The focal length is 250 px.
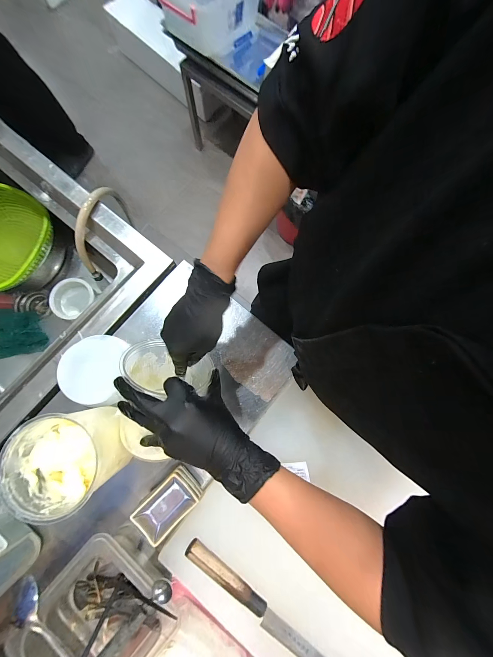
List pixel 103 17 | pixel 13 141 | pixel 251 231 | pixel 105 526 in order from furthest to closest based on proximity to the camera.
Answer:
pixel 103 17, pixel 13 141, pixel 105 526, pixel 251 231

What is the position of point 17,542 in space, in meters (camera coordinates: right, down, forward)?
(-0.352, 0.330, 0.391)

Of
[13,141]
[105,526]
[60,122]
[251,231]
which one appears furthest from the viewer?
[60,122]

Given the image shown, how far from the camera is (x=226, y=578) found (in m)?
0.372

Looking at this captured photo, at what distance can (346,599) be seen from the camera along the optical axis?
0.234m

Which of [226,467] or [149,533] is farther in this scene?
[149,533]

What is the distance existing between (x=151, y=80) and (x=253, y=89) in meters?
1.184

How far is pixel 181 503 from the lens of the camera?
0.400 meters

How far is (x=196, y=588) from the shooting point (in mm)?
395

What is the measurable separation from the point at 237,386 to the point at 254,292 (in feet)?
1.245

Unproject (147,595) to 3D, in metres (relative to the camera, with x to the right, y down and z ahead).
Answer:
(-0.126, 0.340, 0.324)

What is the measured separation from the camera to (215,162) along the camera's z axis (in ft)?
5.019

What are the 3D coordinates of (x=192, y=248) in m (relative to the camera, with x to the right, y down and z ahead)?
(-0.314, -0.463, 1.475)

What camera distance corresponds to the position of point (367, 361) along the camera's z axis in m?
0.243

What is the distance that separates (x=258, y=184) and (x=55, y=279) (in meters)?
0.872

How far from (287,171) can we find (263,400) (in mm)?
358

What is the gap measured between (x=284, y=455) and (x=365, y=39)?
47.8cm

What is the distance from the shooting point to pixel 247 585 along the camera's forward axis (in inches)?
15.02

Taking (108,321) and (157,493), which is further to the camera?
(108,321)

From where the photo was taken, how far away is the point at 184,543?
1.360ft

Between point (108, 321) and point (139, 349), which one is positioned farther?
point (108, 321)

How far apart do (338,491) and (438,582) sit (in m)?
0.199

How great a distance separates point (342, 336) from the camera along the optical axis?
25.5 centimetres
